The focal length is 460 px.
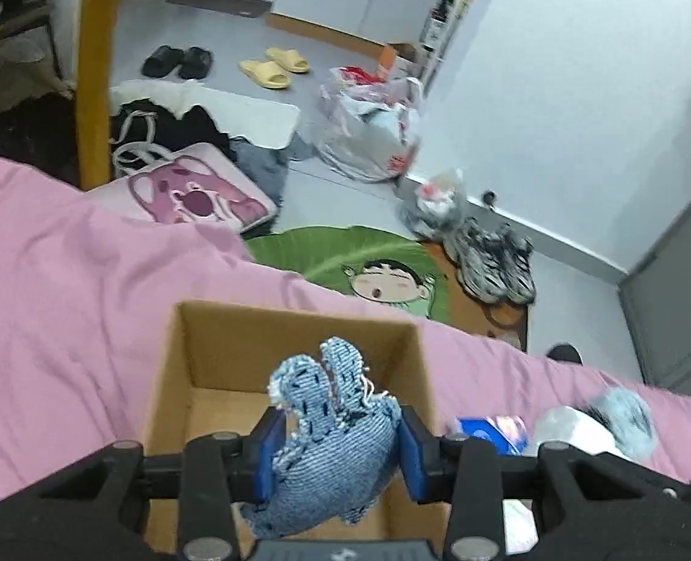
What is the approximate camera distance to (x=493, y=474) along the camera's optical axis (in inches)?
3.19

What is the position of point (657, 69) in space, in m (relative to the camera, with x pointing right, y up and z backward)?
(0.852, 0.595, -0.936)

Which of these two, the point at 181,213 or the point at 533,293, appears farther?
the point at 533,293

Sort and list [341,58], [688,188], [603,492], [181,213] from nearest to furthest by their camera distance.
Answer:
[603,492], [181,213], [688,188], [341,58]

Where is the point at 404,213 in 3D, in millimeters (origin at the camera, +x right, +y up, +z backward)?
(168, 195, -1306)

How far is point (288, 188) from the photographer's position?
4.075ft

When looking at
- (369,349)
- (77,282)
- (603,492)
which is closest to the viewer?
(603,492)

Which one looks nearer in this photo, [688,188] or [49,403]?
[49,403]

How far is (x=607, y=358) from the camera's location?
121.5 cm

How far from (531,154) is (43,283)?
126.0cm

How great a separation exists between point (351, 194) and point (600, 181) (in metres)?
0.77

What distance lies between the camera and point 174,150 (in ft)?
3.48

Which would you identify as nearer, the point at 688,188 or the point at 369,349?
the point at 369,349

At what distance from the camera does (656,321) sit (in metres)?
1.25

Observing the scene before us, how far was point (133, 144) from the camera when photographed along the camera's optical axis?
1001mm

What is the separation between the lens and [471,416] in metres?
0.37

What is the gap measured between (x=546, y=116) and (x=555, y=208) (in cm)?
32.4

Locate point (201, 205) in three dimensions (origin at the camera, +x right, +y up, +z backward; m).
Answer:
(-0.312, 0.166, -0.954)

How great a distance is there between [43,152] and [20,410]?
2.853ft

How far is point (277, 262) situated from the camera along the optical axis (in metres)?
1.04

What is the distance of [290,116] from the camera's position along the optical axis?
1490 millimetres

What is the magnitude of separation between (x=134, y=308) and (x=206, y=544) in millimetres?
310

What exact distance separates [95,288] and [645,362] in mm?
1508
